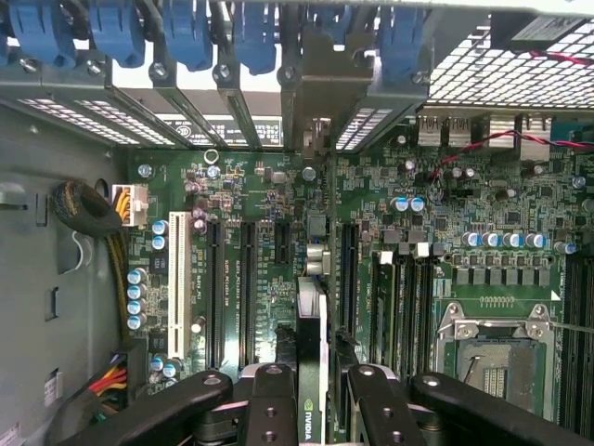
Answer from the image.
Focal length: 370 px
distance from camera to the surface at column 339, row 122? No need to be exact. Somewhere near 0.16 meters.
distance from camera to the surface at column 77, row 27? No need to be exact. Somewhere near 0.11 meters.
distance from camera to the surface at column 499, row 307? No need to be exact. Somewhere near 0.23 meters.
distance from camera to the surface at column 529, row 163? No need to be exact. Somewhere near 0.22 meters.
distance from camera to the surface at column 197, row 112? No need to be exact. Somewhere near 0.15 meters.
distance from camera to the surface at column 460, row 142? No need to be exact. Somewhere near 0.21 meters.
